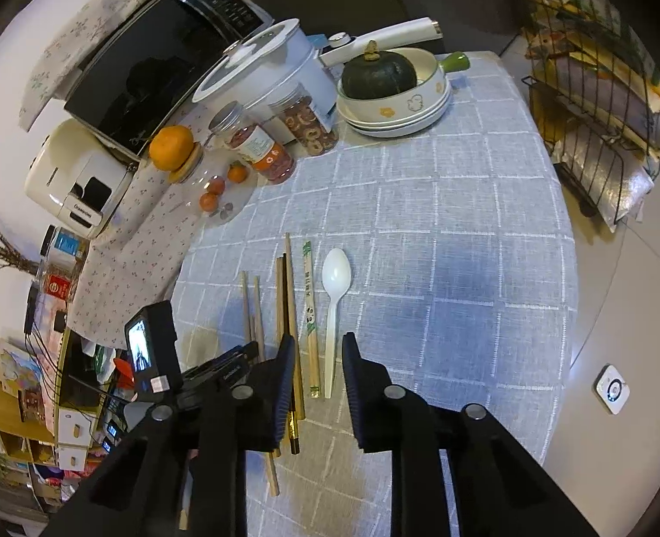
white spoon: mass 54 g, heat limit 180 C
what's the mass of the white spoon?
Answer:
The white spoon's mass is 54 g.
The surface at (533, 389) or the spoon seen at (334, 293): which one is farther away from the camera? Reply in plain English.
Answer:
The spoon seen at (334, 293) is further away.
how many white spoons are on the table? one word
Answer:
One
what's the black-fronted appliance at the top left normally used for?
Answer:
It's normally used for heating up food.
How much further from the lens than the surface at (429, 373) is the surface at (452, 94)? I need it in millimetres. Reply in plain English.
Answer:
Roughly 95 millimeters.
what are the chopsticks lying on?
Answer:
A table with a checked cloth
